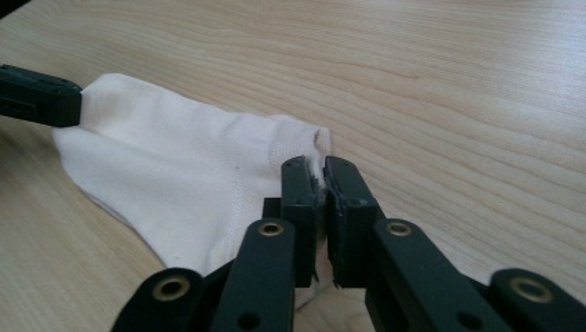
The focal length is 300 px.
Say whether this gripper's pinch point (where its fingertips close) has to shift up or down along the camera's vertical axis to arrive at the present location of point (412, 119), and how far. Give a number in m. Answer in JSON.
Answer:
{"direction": "up", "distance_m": 0.030}

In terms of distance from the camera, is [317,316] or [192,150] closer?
[317,316]

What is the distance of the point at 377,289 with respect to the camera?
0.070 metres

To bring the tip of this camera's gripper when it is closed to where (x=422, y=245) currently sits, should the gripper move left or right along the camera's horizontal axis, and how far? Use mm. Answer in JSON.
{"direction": "right", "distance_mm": 19}

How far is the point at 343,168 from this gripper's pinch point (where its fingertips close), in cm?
2.0

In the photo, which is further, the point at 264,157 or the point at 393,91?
the point at 393,91

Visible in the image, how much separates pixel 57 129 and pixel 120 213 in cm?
8.0

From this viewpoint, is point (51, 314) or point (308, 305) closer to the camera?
point (308, 305)

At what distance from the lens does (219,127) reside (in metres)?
0.155

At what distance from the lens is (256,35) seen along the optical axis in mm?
227

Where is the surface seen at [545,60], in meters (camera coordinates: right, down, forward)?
(0.134, -0.056, 0.158)

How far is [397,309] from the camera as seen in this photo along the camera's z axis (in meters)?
0.062

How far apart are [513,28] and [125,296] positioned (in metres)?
0.252

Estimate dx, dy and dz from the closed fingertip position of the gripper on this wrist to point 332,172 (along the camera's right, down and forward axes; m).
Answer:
(0.003, -0.005, -0.020)

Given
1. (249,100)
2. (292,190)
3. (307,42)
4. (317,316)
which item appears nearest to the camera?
(292,190)

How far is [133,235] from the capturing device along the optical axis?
146mm

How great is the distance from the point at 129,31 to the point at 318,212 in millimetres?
283

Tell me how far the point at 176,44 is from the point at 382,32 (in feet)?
0.527

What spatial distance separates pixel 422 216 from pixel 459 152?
0.124 ft

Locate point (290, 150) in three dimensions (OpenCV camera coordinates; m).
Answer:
(-0.001, -0.007, 0.130)

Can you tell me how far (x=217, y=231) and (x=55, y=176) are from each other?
13.9 cm

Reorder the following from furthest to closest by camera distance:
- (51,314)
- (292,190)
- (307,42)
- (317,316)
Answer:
(307,42) > (51,314) > (317,316) > (292,190)

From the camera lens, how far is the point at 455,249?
0.116 meters

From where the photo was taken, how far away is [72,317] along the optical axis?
132 mm

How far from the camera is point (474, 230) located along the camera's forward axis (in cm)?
11.8

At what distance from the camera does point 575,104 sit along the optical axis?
0.459 feet

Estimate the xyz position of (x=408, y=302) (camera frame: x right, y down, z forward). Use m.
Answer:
(0.021, 0.024, 0.053)
